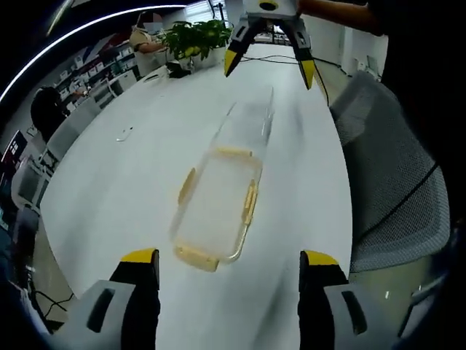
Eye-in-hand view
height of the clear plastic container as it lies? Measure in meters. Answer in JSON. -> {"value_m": 0.029}
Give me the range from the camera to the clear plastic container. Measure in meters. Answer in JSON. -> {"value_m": 0.236}
